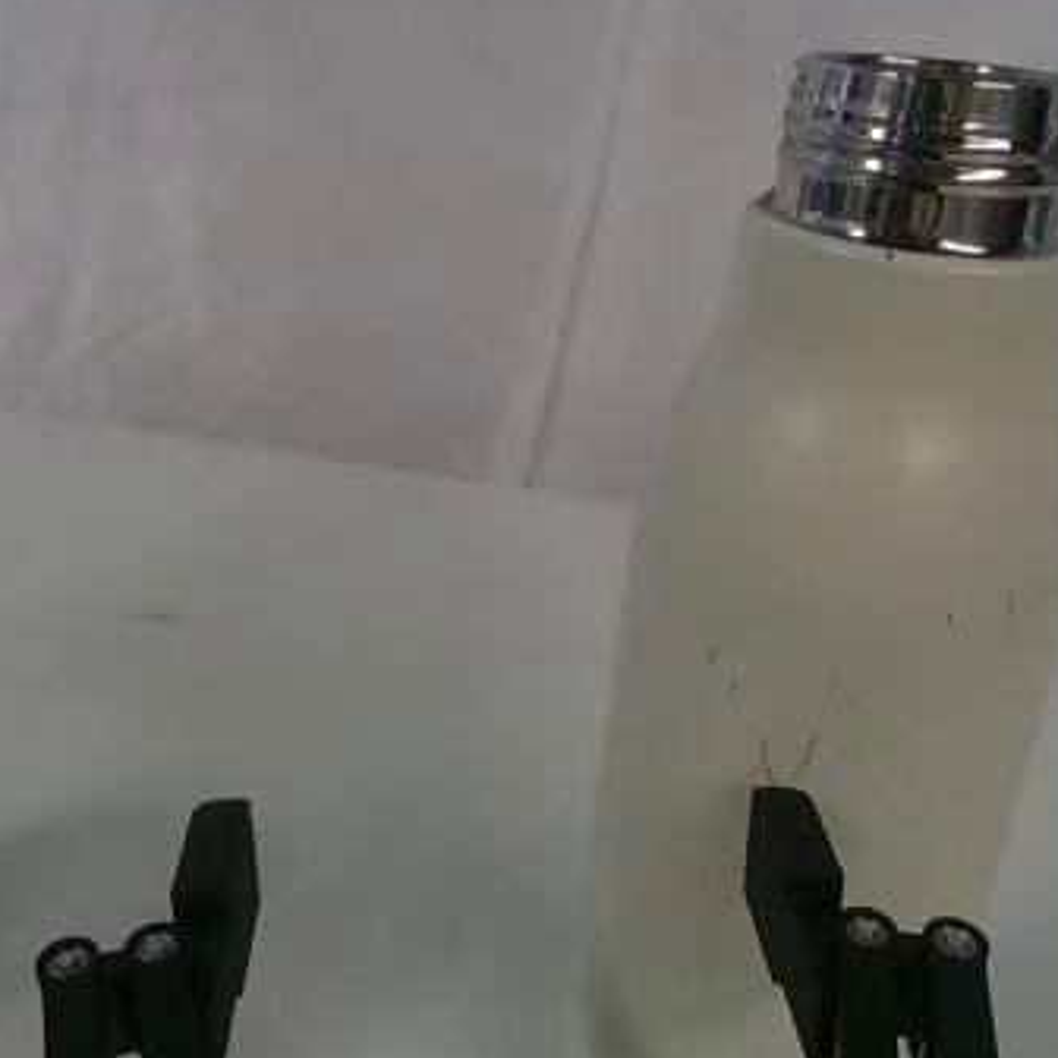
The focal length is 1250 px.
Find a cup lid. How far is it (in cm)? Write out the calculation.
Pixel: (933, 159)
Edges: (917, 251), (932, 56)
Span in pixels = √((932 - 917)² + (251 - 56)²) = 196 px
True span ≈ 2.4 cm
Depth = focal length · true span / span in pixels = 1250 · 2.4 / 196 = 15.3 cm
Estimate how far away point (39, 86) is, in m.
0.63
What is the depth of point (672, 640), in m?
0.19
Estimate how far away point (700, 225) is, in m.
0.58
